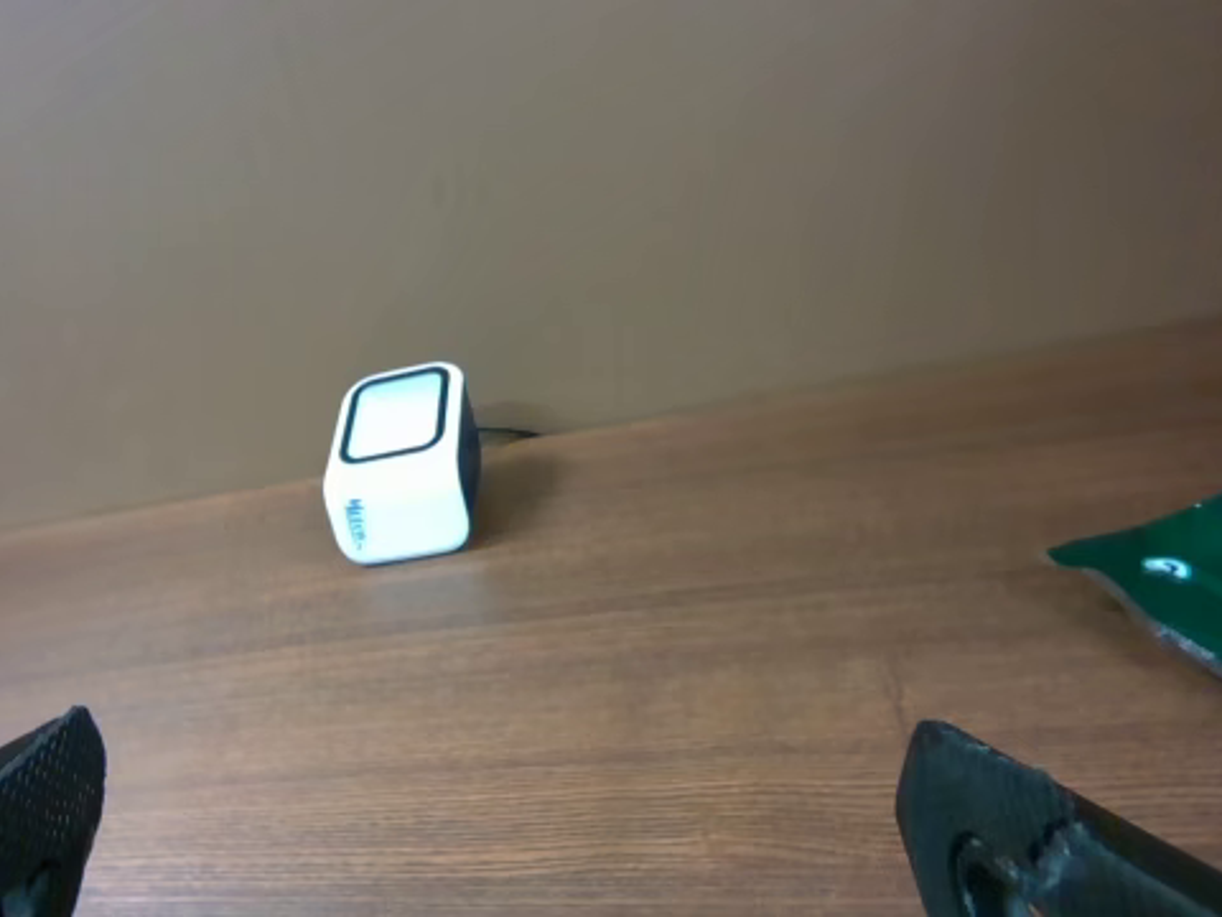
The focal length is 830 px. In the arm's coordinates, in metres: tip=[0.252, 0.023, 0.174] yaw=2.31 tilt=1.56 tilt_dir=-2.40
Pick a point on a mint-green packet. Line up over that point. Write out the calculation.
Mint-green packet: pixel (1213, 571)
Going straight down, the gripper lands: below the image
Offset right in the image: about 0.247 m
Offset up in the image: about 0.207 m
Image right, in the arm's axes = (cos(yaw), sin(yaw)) = (cos(2.31), sin(2.31)) = (-0.674, 0.739)
Image up, in the arm's axes = (-sin(yaw), cos(yaw)) = (-0.739, -0.674)
Move = offset right * image right + offset up * image up = 0.247 * (-0.674, 0.739) + 0.207 * (-0.739, -0.674) = (-0.319, 0.043) m
Target = tip + move = (0.252, 0.023) + (-0.319, 0.043) = (-0.067, 0.066) m
Distance to move = sqrt((-0.319)^2 + 0.043^2) = 0.322 m
Already lined up (within 0.02 m)? 0.322 >= 0.02, so no
